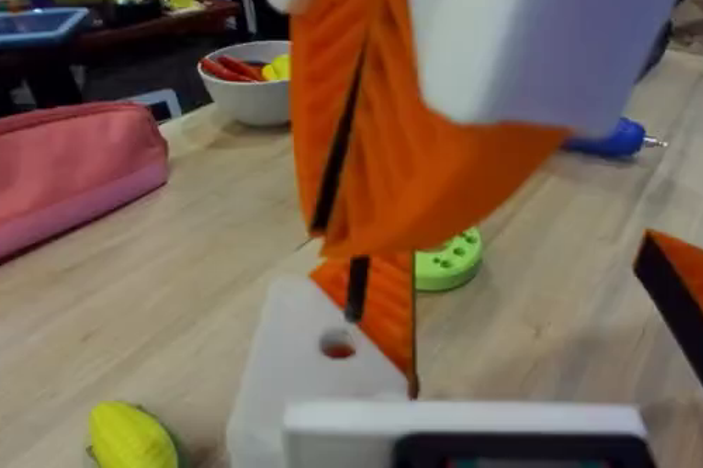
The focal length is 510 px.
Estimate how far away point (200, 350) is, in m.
0.36
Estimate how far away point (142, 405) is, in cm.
32.8
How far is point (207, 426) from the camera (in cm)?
31.6
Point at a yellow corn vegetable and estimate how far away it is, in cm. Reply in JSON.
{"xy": [134, 437], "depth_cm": 27.7}
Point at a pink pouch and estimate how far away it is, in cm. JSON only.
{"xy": [41, 173], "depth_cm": 45.6}
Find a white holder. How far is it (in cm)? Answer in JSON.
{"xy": [308, 370], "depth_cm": 11.6}
